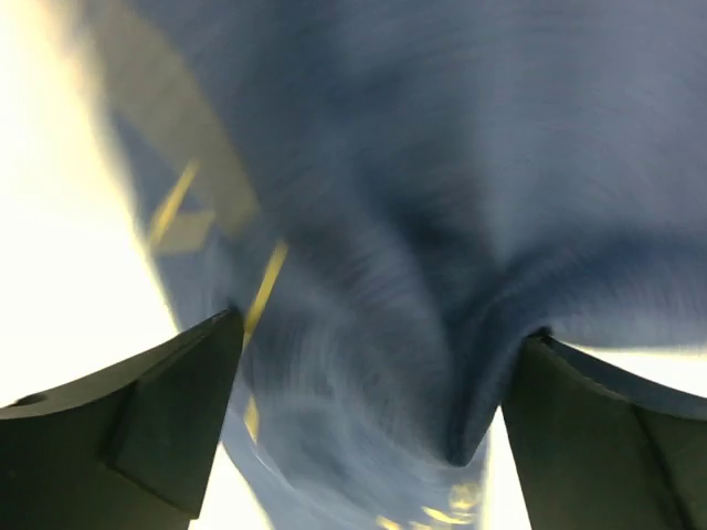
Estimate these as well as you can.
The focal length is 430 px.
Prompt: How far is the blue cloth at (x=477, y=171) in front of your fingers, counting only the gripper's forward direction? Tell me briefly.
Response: Looks like 1.6 centimetres.

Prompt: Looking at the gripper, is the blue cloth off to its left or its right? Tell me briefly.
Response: Pretty sure it's right.

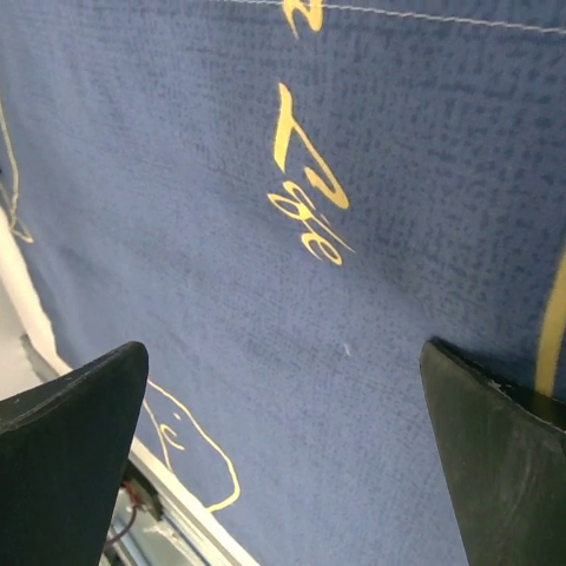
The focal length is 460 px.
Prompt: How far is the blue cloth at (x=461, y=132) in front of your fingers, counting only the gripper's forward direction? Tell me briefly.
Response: Looks like 1.1 centimetres.

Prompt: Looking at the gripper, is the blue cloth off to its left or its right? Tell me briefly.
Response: Pretty sure it's right.

